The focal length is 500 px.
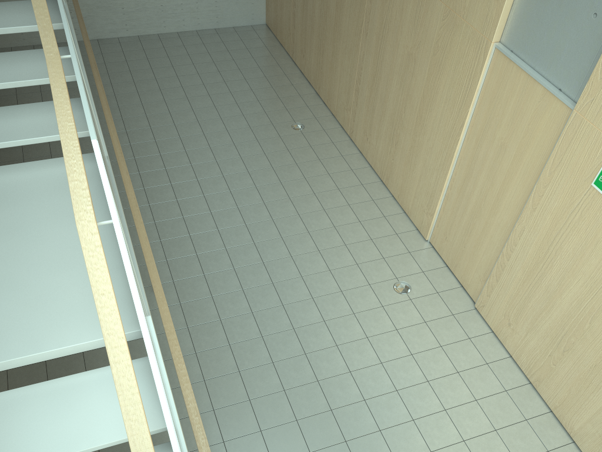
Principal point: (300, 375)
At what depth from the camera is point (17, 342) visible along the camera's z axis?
8.75 ft

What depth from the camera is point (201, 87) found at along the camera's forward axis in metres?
7.39

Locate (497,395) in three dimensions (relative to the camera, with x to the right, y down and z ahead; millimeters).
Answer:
(1791, 184, 4564)

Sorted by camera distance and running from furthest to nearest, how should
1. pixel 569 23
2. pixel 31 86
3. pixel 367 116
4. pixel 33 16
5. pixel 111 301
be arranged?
pixel 31 86
pixel 367 116
pixel 33 16
pixel 569 23
pixel 111 301

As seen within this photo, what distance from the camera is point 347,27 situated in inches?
242

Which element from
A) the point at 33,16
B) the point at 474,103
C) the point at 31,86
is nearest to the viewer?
the point at 33,16

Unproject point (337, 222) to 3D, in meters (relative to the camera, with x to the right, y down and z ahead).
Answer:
(0.42, -1.78, 5.81)

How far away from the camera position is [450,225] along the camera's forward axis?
5247mm

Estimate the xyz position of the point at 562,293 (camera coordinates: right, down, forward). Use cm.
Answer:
(211, -66, 403)

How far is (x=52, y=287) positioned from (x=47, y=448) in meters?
0.98

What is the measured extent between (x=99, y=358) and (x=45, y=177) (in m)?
1.63

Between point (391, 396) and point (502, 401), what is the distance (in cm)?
101

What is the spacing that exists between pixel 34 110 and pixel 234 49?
566 cm

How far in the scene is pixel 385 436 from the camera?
4.26 m

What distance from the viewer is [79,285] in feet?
9.58

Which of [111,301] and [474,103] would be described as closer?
[111,301]

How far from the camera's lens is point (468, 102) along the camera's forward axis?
447 cm

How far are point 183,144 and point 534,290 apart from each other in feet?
15.7

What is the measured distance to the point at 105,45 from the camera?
26.1ft

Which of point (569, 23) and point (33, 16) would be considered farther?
point (33, 16)

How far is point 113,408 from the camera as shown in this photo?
2643 millimetres

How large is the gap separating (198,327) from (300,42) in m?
5.42

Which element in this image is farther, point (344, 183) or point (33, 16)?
point (344, 183)
